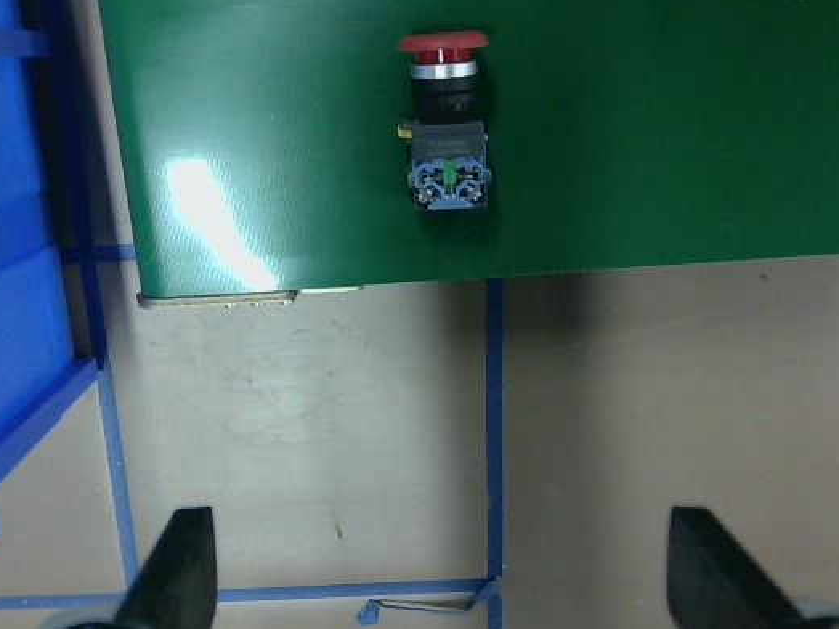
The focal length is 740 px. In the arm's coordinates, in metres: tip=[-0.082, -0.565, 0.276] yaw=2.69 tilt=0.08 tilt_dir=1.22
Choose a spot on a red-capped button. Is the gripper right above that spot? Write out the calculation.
Red-capped button: at (435, 47)
Spot straight below the gripper: (415, 286)
Gap right in the picture: about 0.010 m
Gap up in the picture: about 0.115 m
Picture right, in the arm's axes = (cos(yaw), sin(yaw)) = (cos(2.69), sin(2.69)) = (-0.900, 0.436)
Picture up, in the arm's axes = (-sin(yaw), cos(yaw)) = (-0.436, -0.900)
Move = gap right * picture right + gap up * picture up = 0.010 * (-0.900, 0.436) + 0.115 * (-0.436, -0.900) = (-0.059, -0.099) m
New position = tip + move = (-0.082, -0.565) + (-0.059, -0.099) = (-0.141, -0.664) m
Distance to move = sqrt((-0.059)^2 + (-0.099)^2) = 0.115 m
Lined up (within 0.02 m)? 0.115 >= 0.02, so no
